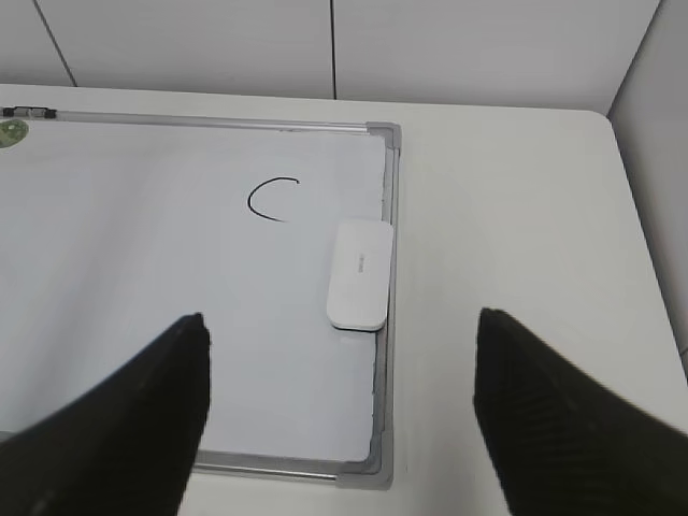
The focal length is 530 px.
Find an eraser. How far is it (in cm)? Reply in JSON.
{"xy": [360, 274], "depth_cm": 55.1}
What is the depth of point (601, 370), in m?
0.51
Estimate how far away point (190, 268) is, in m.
0.59
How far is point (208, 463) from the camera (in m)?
0.47
